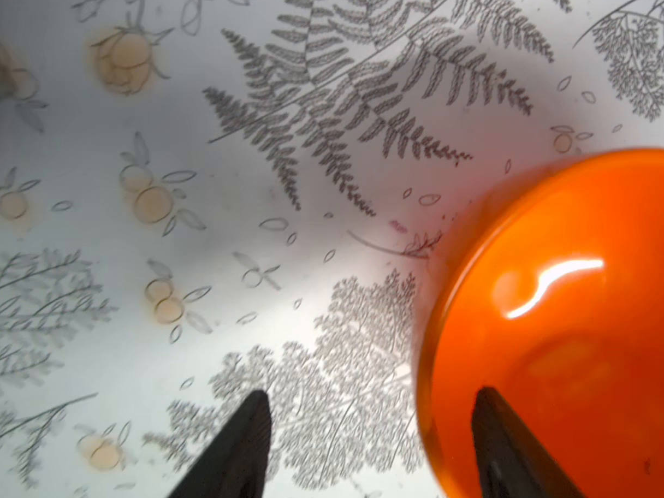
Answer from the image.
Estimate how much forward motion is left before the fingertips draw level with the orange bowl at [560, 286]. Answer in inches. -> 2.3 inches
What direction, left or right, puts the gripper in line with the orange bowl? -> right
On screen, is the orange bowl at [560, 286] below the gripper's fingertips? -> no
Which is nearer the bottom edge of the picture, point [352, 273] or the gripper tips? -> the gripper tips
